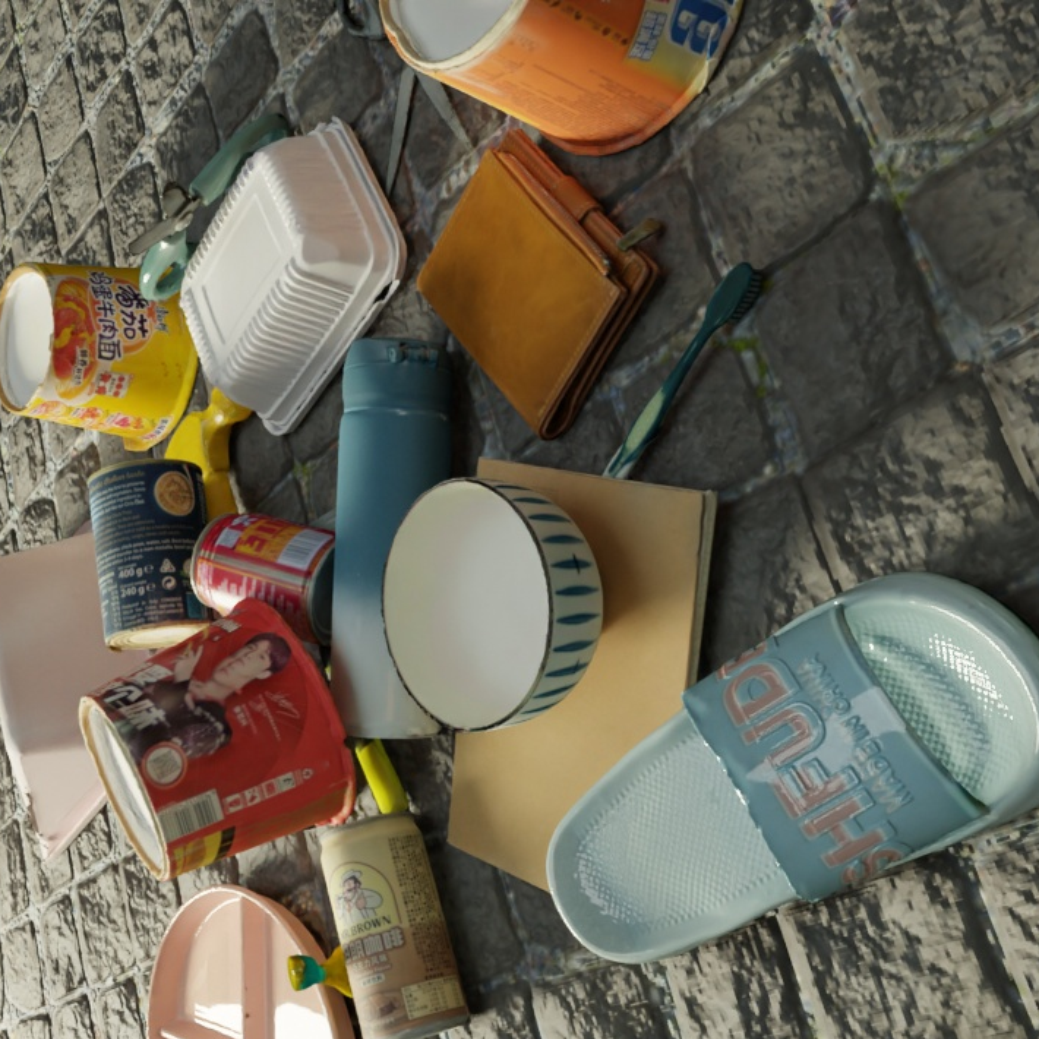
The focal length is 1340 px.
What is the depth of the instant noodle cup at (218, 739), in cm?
73.5
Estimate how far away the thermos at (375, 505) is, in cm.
74.1
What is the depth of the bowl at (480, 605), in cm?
63.0
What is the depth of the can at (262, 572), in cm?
79.7
